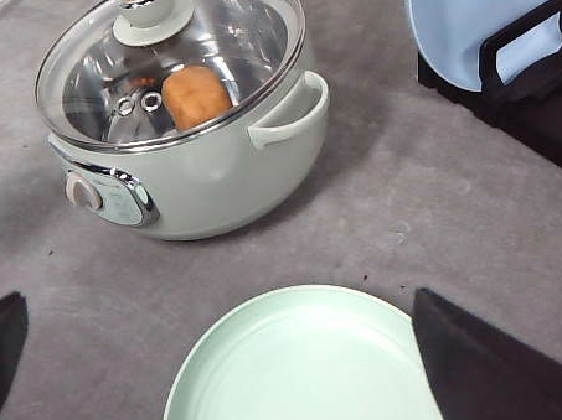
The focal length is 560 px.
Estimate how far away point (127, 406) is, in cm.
42.6
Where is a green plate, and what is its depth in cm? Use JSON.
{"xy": [308, 400], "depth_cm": 38.6}
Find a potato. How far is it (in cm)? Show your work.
Pixel: (196, 96)
Edge pixels: (168, 108), (220, 82)
Size in pixels = √((220 - 168)² + (108 - 82)²) = 58 px
Physical size ≈ 5.2 cm
Depth = focal length · physical size / size in pixels = 560 · 5.2 / 58 = 50.2 cm
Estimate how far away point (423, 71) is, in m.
0.55
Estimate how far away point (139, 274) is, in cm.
50.3
